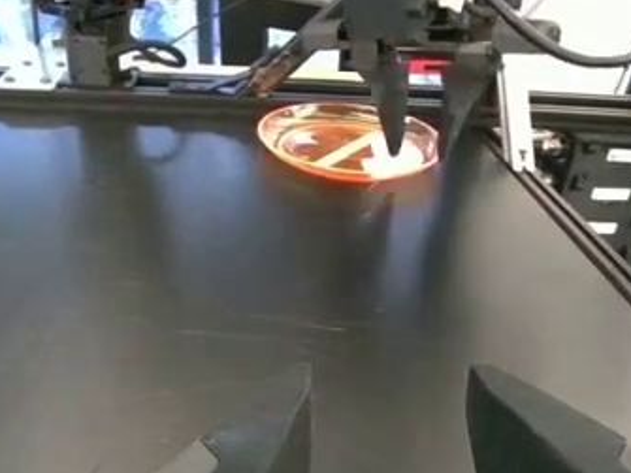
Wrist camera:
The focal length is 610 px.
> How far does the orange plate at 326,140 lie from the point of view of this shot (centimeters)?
53.1 centimeters
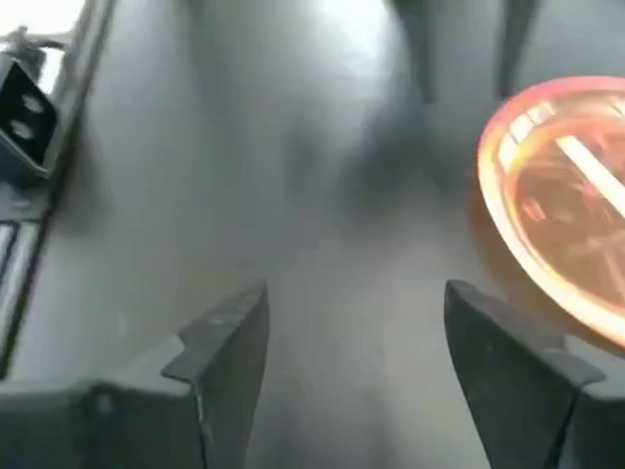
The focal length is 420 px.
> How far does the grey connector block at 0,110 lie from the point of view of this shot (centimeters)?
18.2 centimeters
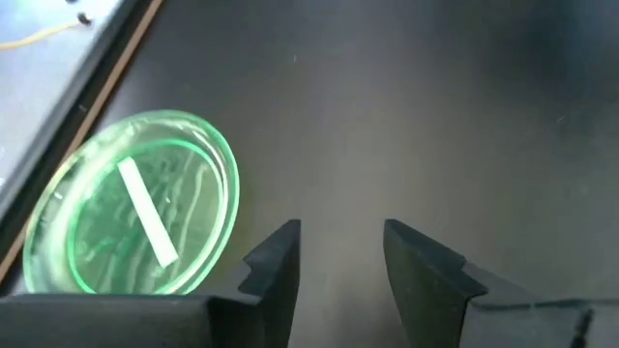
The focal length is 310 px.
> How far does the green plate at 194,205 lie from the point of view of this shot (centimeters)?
22.0 centimeters
